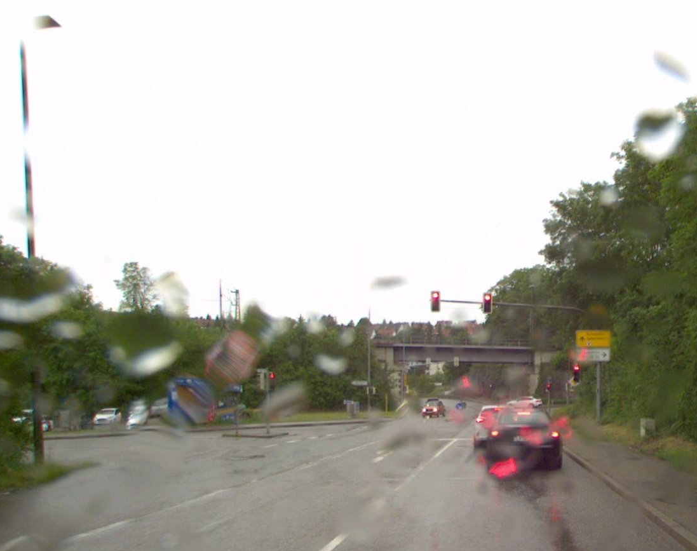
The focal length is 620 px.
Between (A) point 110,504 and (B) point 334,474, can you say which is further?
(B) point 334,474

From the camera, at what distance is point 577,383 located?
32.6 metres

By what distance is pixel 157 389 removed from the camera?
71209 millimetres

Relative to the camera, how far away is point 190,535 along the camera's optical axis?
734 centimetres

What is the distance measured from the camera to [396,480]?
36.2 feet

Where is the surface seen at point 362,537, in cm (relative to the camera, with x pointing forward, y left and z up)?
(663, -14, -285)

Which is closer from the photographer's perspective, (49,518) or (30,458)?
(49,518)

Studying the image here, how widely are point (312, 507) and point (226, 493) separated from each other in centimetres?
225

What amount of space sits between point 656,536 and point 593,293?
137 feet

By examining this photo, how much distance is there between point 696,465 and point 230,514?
928 centimetres

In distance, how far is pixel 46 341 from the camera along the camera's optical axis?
15283 millimetres

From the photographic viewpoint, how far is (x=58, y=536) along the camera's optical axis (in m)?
7.57

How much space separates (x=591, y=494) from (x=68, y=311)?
469 inches

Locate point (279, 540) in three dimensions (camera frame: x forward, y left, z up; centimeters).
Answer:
(671, 75, -286)

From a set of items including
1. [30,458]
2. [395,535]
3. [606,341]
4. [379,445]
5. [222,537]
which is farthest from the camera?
[606,341]

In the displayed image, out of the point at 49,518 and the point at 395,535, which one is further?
the point at 49,518

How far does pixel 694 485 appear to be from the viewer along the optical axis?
861 centimetres

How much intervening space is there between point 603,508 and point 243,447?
16.7 metres

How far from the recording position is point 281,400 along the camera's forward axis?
69788mm

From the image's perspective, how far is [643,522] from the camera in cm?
642

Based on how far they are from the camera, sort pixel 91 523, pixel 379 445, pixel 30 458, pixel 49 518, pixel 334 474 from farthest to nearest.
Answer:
pixel 379 445 > pixel 30 458 > pixel 334 474 > pixel 49 518 > pixel 91 523

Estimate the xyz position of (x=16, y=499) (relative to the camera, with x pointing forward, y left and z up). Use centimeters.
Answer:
(1098, 522, -365)

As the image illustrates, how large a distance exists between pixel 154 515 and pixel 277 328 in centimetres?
7201
